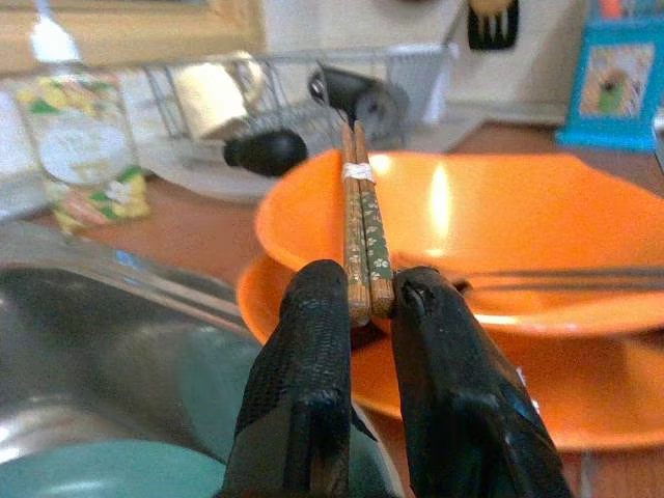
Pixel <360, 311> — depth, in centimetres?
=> Approximately 9.9 centimetres
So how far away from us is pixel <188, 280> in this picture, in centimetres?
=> Approximately 27.1 centimetres
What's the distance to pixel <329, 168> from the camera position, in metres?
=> Approximately 0.256 metres
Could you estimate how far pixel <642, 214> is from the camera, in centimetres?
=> Approximately 20.5 centimetres
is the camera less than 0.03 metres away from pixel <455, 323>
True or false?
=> False
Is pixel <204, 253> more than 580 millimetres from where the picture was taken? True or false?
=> False
